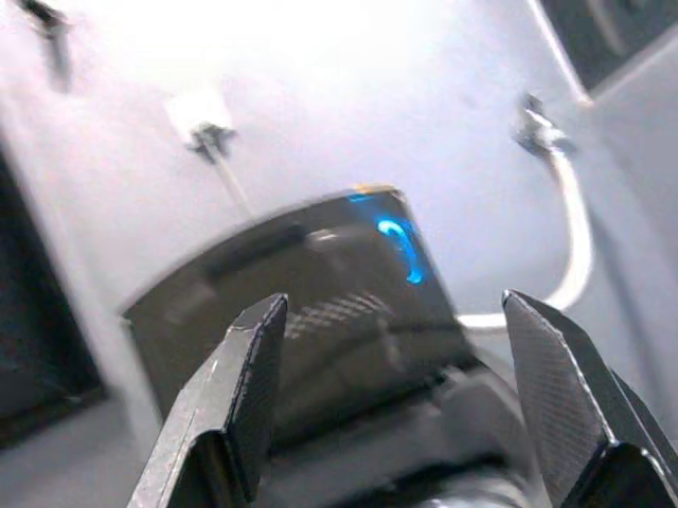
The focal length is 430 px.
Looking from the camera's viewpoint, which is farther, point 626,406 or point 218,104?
point 218,104

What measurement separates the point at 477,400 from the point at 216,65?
0.697 meters

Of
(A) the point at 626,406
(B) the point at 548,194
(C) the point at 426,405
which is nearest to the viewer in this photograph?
(A) the point at 626,406

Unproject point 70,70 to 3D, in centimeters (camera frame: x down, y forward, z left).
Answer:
(-34.2, 80.1, 51.0)

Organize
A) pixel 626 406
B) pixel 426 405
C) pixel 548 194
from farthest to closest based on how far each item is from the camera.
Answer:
pixel 548 194
pixel 426 405
pixel 626 406

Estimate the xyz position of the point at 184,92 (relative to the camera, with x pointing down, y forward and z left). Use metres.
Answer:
(-0.289, 0.772, 0.284)

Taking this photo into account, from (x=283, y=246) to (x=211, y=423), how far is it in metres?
0.505

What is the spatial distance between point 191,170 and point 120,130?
162mm

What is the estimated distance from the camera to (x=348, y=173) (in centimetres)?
73.3

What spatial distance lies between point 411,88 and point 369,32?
134mm

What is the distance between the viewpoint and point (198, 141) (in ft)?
2.479

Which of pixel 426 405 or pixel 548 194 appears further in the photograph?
pixel 548 194

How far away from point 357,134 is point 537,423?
27.33 inches

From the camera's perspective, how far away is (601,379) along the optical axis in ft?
0.245

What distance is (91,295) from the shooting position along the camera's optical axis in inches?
29.46

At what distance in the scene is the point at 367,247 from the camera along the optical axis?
22.14 inches

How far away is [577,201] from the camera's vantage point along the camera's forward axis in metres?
0.674

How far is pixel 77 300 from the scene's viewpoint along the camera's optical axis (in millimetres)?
735

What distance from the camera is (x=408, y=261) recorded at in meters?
0.555

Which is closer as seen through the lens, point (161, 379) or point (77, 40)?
point (161, 379)

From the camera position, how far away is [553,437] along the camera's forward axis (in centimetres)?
8.3

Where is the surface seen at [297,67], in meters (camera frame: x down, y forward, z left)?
(-0.332, 0.768, 0.082)

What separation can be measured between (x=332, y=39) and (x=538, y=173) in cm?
43.2
